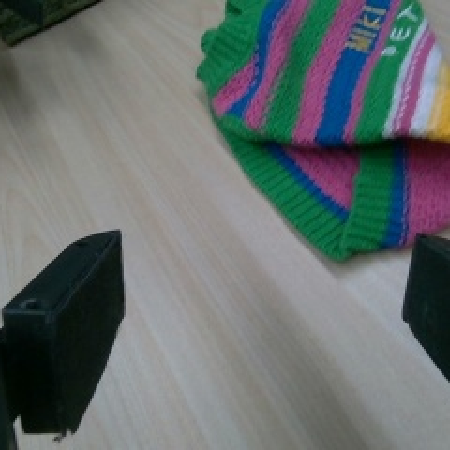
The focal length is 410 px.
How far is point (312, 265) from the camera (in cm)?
18.1
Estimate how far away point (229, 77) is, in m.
0.226
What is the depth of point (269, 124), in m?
0.201
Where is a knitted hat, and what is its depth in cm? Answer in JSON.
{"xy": [345, 117], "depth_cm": 19.3}
